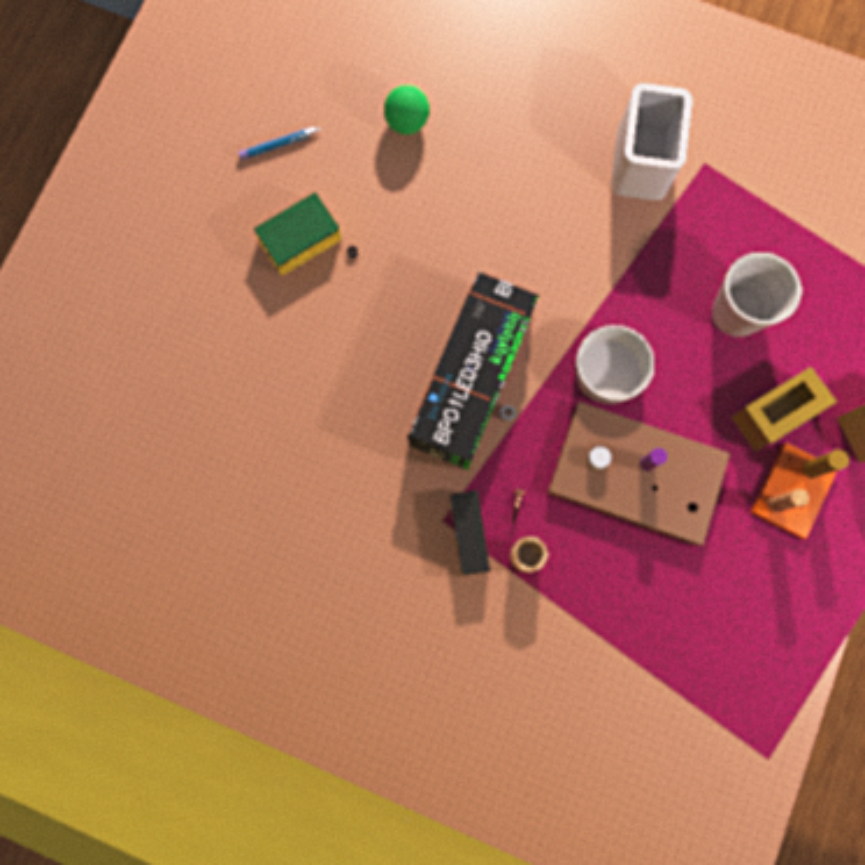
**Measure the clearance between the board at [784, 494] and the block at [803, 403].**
Roughly 0.4 inches.

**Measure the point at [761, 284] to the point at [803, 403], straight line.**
Roughly 5.7 inches.

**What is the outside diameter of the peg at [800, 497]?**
Roughly 0.7 inches.

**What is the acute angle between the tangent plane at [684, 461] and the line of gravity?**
Roughly 90 deg.

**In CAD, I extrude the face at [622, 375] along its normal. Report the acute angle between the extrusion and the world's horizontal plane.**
Roughly 90 deg.

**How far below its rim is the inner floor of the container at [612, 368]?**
Roughly 1.5 inches.

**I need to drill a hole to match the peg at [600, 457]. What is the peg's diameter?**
Roughly 0.9 inches.

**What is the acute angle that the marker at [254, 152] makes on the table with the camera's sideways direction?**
Roughly 21 deg.

